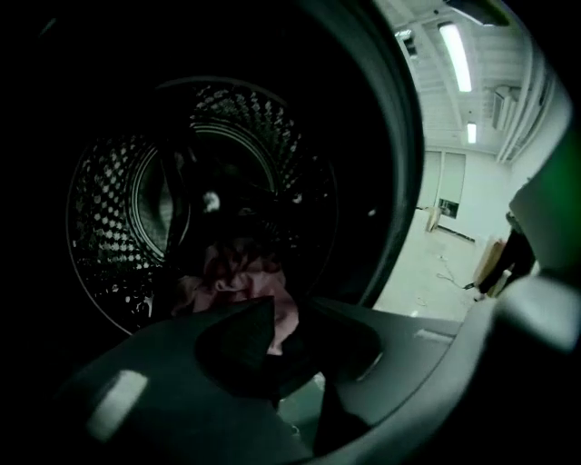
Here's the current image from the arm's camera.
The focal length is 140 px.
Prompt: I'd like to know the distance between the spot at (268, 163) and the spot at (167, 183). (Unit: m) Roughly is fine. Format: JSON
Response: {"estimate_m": 0.35}

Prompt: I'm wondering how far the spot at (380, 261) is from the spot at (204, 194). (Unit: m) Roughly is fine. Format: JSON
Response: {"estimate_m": 0.49}

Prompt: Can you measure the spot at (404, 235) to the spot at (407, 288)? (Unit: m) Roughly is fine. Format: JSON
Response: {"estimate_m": 1.43}

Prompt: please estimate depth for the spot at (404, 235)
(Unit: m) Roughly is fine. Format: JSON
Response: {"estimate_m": 0.19}

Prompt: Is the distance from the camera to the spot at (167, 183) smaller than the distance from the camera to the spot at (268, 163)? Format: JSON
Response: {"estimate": true}

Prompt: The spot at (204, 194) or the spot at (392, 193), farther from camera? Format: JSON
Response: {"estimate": "spot at (204, 194)"}

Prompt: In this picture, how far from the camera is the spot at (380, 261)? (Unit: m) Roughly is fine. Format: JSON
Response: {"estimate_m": 0.16}

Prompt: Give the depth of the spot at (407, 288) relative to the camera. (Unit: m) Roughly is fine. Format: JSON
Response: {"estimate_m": 1.04}

